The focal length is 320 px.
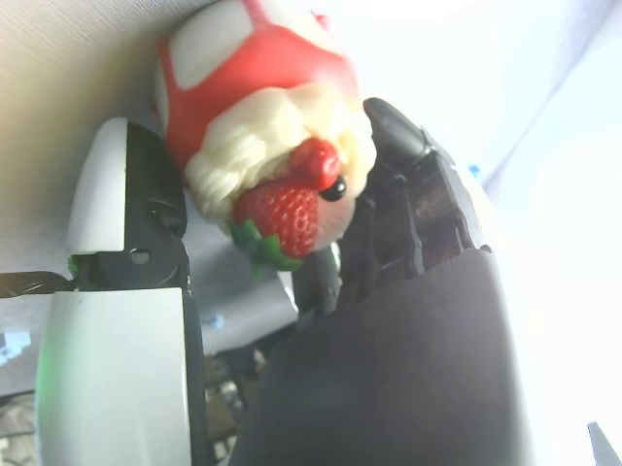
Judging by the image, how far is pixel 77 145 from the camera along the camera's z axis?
0.109 metres

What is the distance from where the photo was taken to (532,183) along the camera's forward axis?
35.3cm
